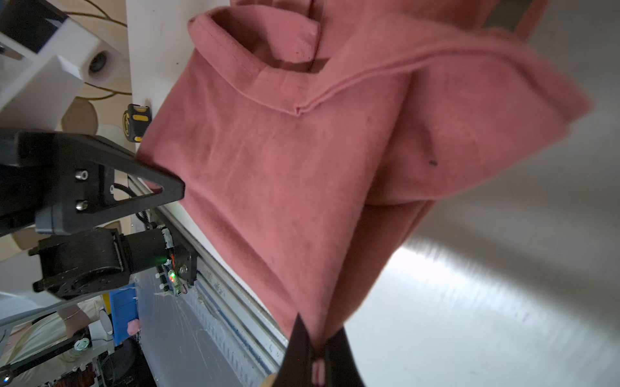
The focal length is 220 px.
[request] What's the distance to point [528, 226] from the camera position, in millimetres? Answer in JSON.
[reply] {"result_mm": 102}
[request] For the log: distance between point [341, 334] and point [528, 307], in millimetres? Answer in JSON.
[reply] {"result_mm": 102}
[request] Estimate how far from the lens point [341, 334] is. (in millimetres) Answer in JSON.
[reply] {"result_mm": 71}
[request] Determine whether point [129, 314] or point [154, 324] is closer to the camera. Answer in JSON.
[reply] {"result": "point [154, 324]"}
[request] Is it the case that point [528, 307] lies farther from the camera than point [199, 348]? Answer in JSON.
[reply] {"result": false}
[request] Judge whether point [84, 108] lies more than 230 mm away from the camera. Answer in JSON.
[reply] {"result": true}
[request] I'm wondering how far point [129, 314] is from point [154, 324]. (in millimetres) Answer in JSON.
[reply] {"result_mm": 220}
